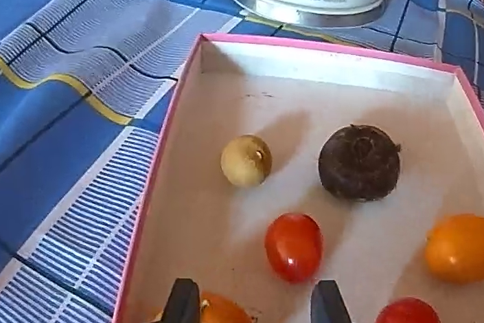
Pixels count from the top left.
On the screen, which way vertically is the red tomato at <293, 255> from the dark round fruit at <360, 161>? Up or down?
Down.
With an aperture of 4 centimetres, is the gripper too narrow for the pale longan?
No.
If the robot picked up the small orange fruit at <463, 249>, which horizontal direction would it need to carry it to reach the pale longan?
Left.
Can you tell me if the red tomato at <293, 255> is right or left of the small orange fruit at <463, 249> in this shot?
Left.
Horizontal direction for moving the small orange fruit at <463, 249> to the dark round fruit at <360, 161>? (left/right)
Left.
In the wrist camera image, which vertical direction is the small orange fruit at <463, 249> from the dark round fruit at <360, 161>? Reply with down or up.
Down.
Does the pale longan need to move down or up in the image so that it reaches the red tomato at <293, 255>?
Down.
